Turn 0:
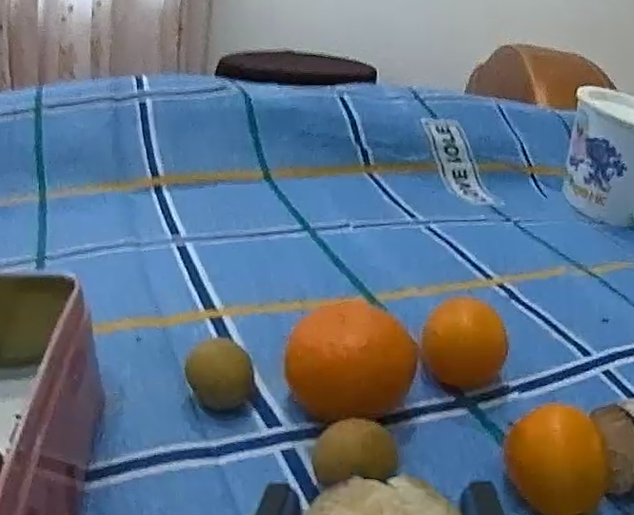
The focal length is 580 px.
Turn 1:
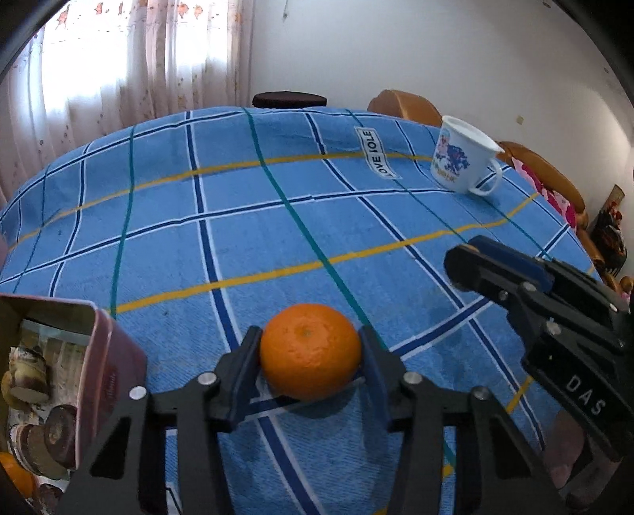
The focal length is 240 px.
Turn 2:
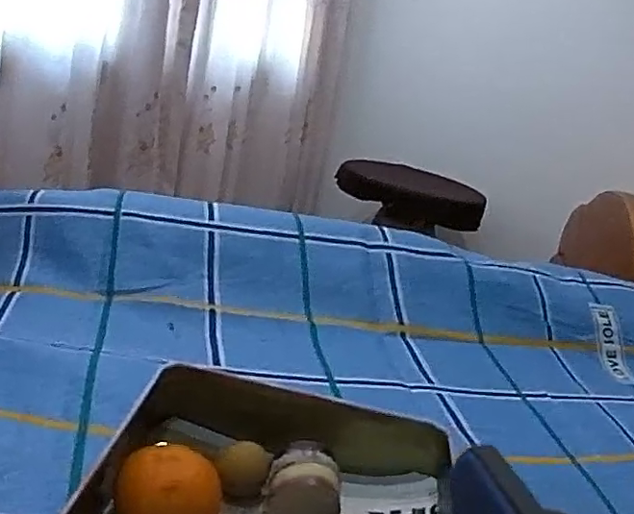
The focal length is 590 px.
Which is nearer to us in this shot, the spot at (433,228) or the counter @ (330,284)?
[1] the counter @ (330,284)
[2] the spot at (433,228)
1
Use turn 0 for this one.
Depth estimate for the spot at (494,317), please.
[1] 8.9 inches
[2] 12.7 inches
1
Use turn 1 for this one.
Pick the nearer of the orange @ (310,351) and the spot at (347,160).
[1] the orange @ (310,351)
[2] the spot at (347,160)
1
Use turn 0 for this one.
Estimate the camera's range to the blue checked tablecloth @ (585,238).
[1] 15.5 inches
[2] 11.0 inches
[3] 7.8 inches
1
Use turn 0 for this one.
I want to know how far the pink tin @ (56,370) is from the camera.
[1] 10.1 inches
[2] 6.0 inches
2
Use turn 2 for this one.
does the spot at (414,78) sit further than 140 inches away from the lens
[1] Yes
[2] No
2
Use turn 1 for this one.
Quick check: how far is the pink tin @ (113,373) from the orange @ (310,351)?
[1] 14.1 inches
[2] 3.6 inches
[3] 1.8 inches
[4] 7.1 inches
2
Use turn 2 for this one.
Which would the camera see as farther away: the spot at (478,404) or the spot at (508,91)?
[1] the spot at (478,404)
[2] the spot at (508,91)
2
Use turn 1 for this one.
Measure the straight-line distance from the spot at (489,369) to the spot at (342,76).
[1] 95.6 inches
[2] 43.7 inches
1
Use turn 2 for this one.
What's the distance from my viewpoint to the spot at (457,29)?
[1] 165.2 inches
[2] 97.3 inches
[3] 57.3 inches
2
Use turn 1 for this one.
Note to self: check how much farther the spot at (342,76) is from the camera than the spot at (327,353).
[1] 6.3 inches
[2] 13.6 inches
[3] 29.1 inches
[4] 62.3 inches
4
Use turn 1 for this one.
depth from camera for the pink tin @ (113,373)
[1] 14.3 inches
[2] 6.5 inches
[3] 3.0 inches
3
